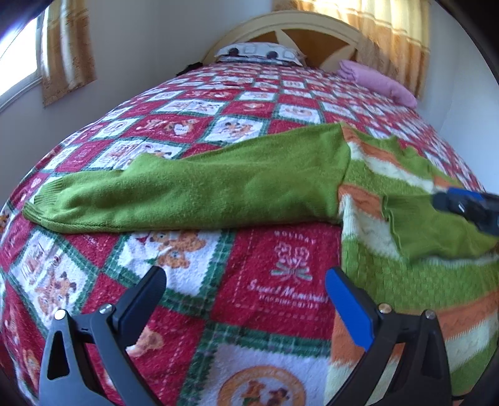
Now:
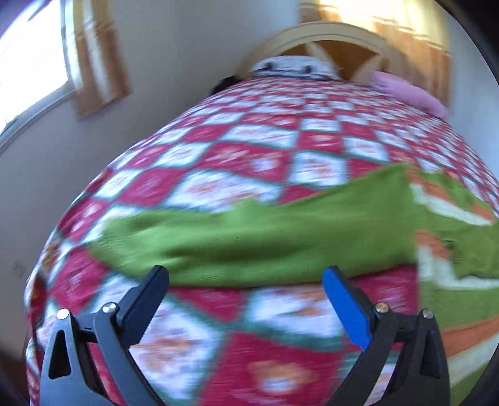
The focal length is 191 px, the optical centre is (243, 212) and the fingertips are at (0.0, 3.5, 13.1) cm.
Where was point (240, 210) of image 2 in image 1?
[134, 164]
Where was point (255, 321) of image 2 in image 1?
[120, 266]
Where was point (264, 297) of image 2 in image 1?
[137, 242]
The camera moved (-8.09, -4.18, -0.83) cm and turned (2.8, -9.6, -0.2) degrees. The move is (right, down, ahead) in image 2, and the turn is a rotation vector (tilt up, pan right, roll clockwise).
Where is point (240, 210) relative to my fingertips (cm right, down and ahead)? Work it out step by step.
Same point in image 1: (134, 164)
Lens distortion: too large to triangulate
Estimated depth ≈ 20.5 cm
Right of the camera = (x − centre x) × depth / focal length = (240 − 243) × 20.5 / 191 = -0.3 cm
Down from the camera = (y − centre y) × depth / focal length = (210 − 212) × 20.5 / 191 = -0.2 cm
From the fingertips = (right, down, depth) − fingertips = (-0.3, -0.2, 20.5) − (0.0, 3.5, 13.1) = (-0.3, -3.7, 7.4) cm
Between the fingers? no
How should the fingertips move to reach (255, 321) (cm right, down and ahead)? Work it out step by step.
Same point in image 1: (120, 266)
Lens distortion: too large to triangulate
Estimated depth ≈ 13.7 cm
Right of the camera ≈ 1.0 cm
Down from the camera ≈ 8.8 cm
From the fingertips = (right, down, depth) − fingertips = (1.0, 8.8, 13.7) − (0.0, 3.5, 13.1) = (1.0, 5.3, 0.6) cm
Between the fingers? no
